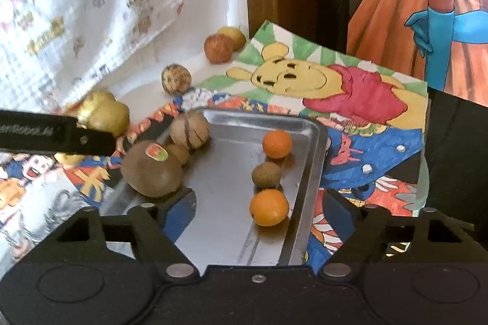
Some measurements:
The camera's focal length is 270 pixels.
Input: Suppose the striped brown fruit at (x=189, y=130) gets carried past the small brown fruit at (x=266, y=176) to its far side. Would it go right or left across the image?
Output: Right
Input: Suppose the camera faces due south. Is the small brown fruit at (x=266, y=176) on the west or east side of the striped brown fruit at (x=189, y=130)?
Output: West
